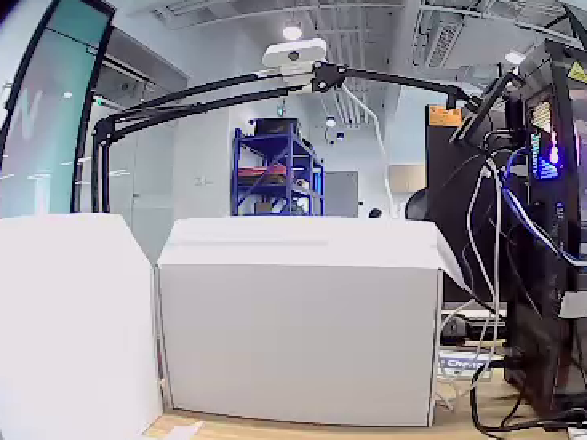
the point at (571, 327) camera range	0.4 metres
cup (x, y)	no cup in view
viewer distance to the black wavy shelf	not in this picture
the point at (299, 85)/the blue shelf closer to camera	the point at (299, 85)
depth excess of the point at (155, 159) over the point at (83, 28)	1.9 metres
